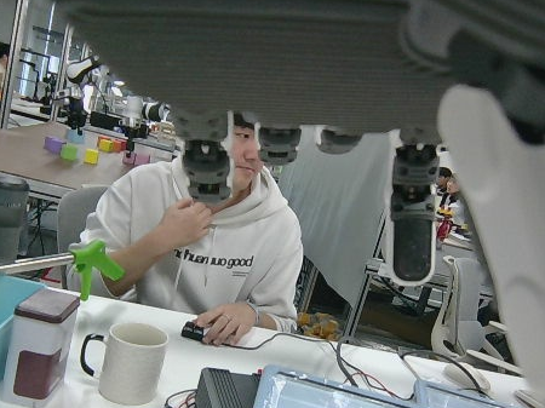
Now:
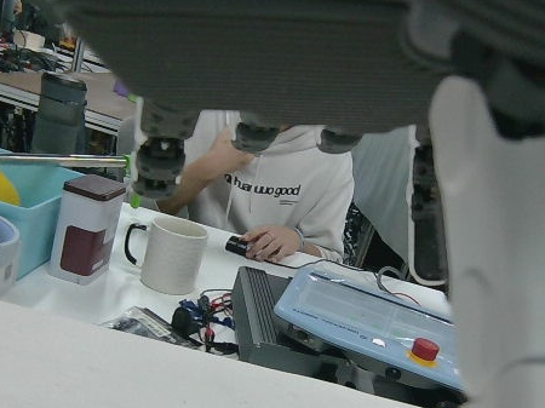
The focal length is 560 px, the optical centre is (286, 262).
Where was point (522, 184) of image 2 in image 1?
moved
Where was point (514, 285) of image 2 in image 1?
moved
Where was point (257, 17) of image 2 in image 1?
on the gripper
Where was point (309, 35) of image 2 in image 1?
on the gripper
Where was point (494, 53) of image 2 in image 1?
on the gripper
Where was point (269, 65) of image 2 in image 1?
on the gripper
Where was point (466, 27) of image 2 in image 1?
on the gripper
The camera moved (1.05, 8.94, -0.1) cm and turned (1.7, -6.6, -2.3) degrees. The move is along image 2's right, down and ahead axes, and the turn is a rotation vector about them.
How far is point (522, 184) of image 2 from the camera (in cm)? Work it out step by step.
Match in image 1: it moved, so can't triangulate
Depth ≈ 6.9 cm
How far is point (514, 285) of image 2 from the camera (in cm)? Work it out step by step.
Match in image 1: it moved, so can't triangulate
Depth ≈ 6.8 cm
